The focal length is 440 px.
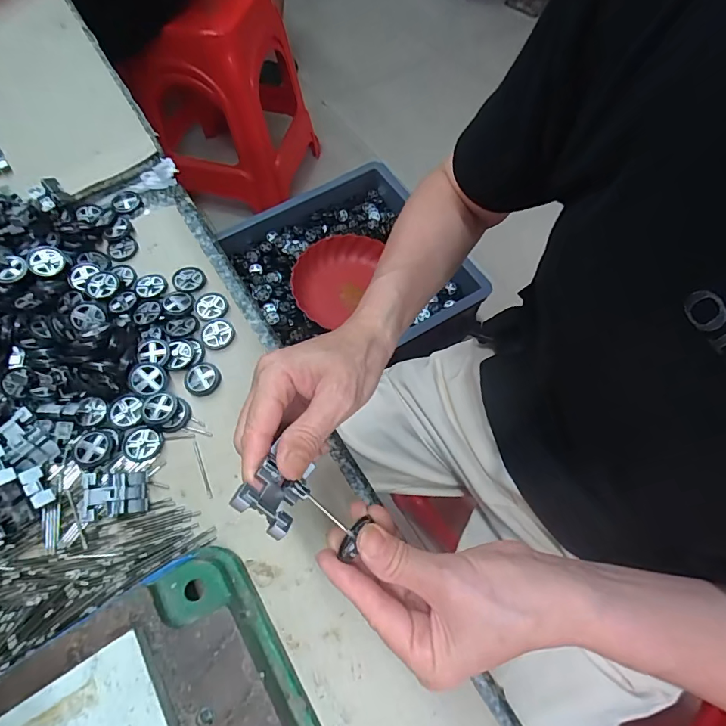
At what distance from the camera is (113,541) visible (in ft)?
0.98

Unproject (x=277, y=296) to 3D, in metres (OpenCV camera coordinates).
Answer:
(-0.173, -0.136, 0.886)

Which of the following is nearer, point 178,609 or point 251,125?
point 178,609

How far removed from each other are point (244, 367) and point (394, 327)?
134 millimetres

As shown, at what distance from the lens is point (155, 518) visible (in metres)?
0.30

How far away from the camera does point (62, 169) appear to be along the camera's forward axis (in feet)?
2.33

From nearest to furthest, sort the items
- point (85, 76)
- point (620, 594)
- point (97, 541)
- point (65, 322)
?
point (620, 594)
point (97, 541)
point (65, 322)
point (85, 76)

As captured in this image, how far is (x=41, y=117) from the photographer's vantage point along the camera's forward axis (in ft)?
2.07

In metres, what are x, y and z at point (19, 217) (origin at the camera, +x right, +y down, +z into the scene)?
(-0.298, -0.126, 0.377)

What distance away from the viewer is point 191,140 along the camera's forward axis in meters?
1.44

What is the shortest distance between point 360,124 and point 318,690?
1687mm

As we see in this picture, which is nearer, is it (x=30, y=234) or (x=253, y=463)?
(x=253, y=463)

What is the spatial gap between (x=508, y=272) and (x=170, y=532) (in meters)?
1.14

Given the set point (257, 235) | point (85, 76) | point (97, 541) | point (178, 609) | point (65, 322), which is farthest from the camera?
point (257, 235)

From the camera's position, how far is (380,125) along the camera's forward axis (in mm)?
1634

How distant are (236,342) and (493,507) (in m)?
0.29

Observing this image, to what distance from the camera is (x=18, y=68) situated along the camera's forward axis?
57.3 cm

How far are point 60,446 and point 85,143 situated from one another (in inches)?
23.44

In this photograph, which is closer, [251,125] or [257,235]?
[257,235]

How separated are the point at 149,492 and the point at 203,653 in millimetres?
120

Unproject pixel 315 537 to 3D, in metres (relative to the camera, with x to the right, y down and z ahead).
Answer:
(-0.033, 0.120, 0.301)

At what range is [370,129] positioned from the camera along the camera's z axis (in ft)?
5.28

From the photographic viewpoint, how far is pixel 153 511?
30.7cm
